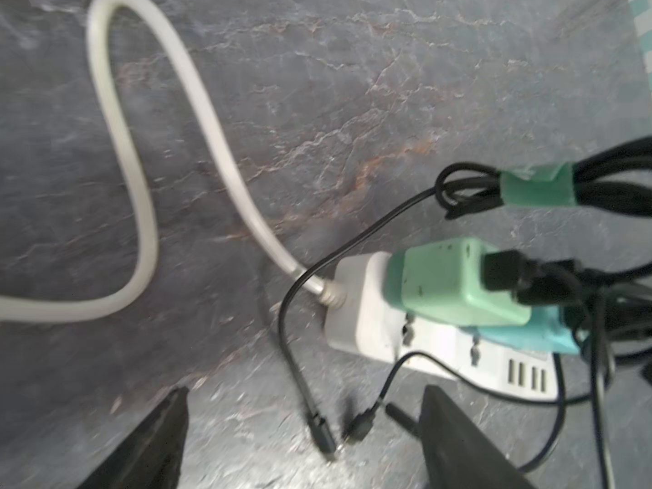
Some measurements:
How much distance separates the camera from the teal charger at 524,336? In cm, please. Around 14.4 cm.
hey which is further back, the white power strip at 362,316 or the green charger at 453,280 I'd go with the white power strip.
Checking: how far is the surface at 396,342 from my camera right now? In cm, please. The camera is 15.3 cm from the surface at 396,342.
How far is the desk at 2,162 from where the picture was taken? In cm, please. It's about 10.9 cm away.
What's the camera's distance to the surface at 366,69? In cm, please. Somewhere near 20.8 cm.
